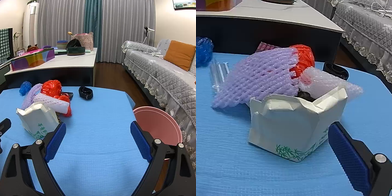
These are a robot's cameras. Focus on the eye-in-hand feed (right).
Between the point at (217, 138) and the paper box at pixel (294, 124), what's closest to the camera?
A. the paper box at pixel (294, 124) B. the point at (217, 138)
A.
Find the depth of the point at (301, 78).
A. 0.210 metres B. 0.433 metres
A.
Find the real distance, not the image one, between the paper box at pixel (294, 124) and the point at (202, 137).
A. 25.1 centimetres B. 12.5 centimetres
B.
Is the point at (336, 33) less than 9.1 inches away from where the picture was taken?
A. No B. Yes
A.
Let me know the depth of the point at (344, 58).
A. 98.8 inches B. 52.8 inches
B.
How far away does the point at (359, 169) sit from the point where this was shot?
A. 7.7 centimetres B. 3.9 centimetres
A.
